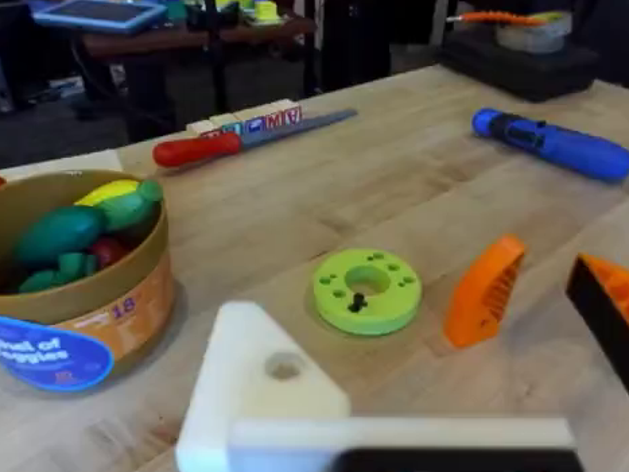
(1) Depth of pixel <585, 85> minus depth of pixel <552, 127>?
Solution: 23.3 cm.
(2) What's the distance from my viewpoint to pixel <24, 144>?
Solution: 256.6 cm.
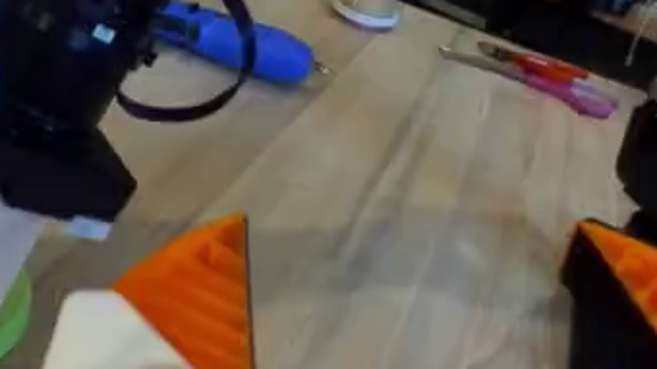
(3) Depth of pixel <499, 254> minus depth of pixel <634, 172>?
Solution: 10.2 cm.
(4) What's the distance from my viewpoint to pixel <244, 180>?
Solution: 50.2 cm.
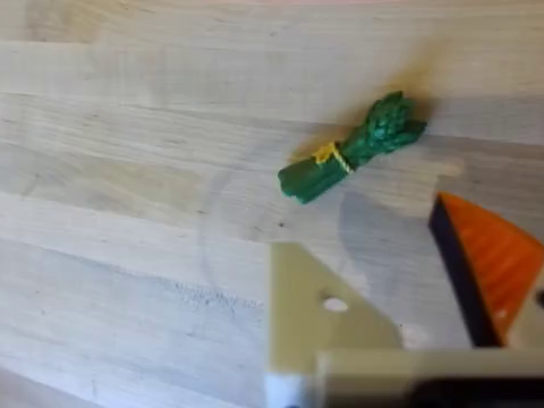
(5) What's the distance from my viewpoint to the vegetable at <351, 147>?
Solution: 26.5 cm.
